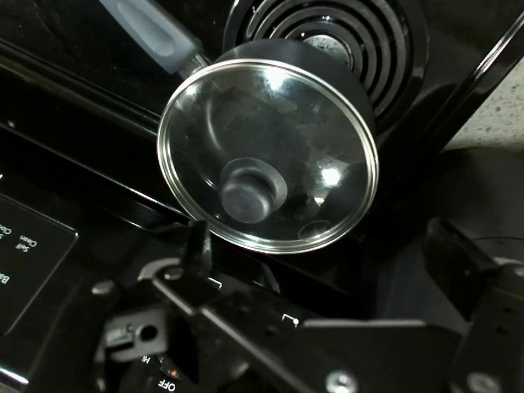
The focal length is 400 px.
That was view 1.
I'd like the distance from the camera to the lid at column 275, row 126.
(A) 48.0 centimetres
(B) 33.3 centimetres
(B)
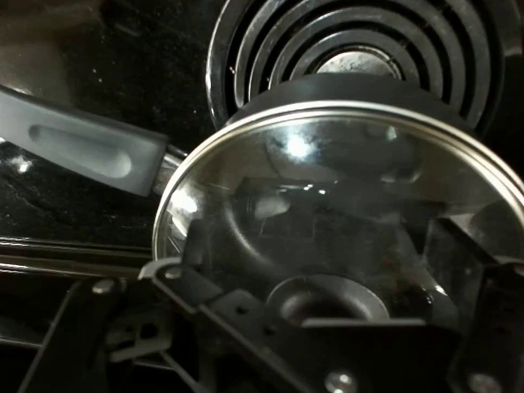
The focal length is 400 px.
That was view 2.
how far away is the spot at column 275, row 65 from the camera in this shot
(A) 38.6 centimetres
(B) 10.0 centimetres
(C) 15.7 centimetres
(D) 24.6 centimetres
(D)
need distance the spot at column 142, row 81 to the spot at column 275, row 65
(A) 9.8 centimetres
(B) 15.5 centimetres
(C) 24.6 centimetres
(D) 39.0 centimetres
(A)
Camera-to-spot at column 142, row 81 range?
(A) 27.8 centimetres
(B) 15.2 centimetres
(A)
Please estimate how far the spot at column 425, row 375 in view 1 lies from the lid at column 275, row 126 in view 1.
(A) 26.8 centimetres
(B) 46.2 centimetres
(A)
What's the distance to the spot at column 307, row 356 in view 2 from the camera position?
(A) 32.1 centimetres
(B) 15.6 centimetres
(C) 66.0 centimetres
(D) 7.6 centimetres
(D)
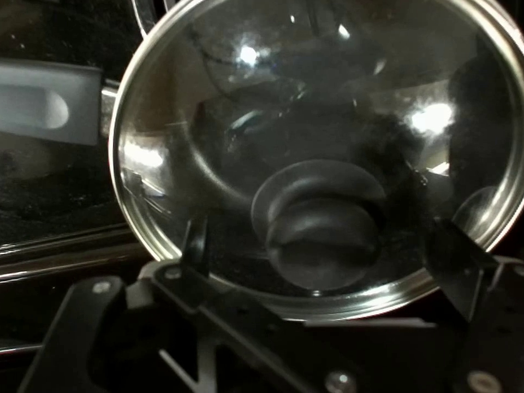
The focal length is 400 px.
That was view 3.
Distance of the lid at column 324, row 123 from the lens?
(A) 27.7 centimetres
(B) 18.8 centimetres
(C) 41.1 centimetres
(B)
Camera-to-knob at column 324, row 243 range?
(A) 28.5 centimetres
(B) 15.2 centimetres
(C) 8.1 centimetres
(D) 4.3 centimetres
(B)
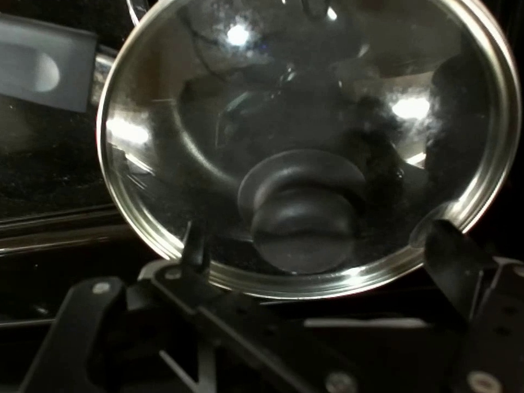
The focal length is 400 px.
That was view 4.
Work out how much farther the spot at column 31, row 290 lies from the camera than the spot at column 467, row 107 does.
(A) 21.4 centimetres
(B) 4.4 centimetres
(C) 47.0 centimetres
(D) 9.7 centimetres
(A)
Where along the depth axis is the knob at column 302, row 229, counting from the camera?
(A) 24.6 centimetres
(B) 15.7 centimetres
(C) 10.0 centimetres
(B)
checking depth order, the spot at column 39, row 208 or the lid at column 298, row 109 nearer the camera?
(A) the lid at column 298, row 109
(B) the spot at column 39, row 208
(A)
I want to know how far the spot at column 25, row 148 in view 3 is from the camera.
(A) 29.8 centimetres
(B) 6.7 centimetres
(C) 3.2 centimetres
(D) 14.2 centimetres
(A)
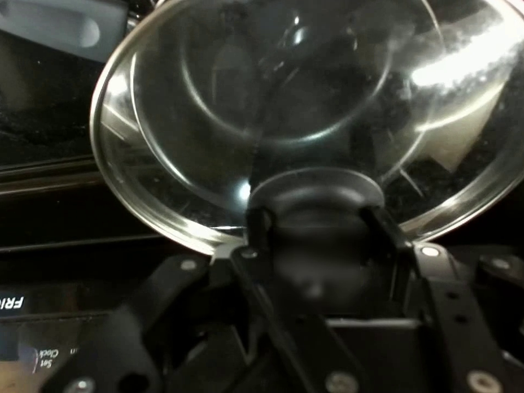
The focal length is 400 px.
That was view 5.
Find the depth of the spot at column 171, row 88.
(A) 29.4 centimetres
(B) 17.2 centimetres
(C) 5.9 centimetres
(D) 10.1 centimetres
(B)
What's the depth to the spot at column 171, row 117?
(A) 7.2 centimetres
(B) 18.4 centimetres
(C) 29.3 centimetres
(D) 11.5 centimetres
(B)
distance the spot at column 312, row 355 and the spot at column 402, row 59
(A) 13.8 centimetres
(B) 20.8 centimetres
(A)
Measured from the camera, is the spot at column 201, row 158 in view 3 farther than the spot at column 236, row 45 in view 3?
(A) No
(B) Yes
(B)
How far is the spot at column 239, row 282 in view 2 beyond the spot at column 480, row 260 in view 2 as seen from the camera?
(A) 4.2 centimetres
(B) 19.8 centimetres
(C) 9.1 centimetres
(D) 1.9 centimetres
(C)
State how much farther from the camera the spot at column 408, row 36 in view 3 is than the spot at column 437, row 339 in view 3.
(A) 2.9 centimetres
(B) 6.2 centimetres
(B)
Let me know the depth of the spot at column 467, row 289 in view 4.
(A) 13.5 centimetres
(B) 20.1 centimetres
(A)
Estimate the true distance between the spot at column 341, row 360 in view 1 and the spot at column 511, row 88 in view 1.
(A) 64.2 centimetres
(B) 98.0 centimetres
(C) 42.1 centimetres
(C)
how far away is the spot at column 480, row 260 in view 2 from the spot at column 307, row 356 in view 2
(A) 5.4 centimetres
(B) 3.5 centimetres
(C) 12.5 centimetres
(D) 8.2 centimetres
(D)
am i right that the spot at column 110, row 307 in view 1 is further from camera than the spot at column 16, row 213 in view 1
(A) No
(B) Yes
(A)
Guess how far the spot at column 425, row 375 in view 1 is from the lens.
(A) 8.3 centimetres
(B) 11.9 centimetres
(A)
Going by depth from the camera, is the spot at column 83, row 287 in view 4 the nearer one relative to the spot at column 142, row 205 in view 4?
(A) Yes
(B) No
(A)
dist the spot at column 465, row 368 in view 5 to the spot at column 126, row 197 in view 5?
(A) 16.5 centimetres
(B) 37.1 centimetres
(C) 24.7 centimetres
(A)
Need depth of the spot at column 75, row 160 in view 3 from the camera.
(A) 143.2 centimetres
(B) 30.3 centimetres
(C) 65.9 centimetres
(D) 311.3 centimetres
(B)
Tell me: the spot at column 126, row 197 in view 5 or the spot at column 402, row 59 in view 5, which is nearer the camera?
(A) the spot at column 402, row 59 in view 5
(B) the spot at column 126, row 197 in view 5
(A)
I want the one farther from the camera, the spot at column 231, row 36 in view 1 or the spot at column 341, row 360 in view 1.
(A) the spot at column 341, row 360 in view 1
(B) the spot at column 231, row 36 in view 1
(B)
